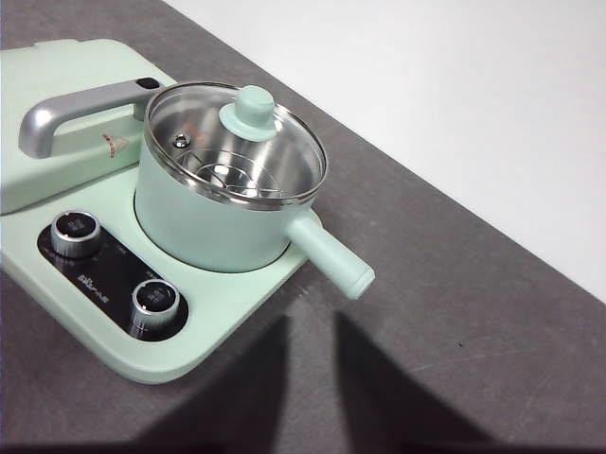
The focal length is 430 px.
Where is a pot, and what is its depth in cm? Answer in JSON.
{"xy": [232, 167], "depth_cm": 40.7}
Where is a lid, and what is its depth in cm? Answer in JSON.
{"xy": [237, 147], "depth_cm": 40.5}
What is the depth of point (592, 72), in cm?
57.3
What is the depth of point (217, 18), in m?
0.813
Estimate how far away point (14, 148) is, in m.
0.335
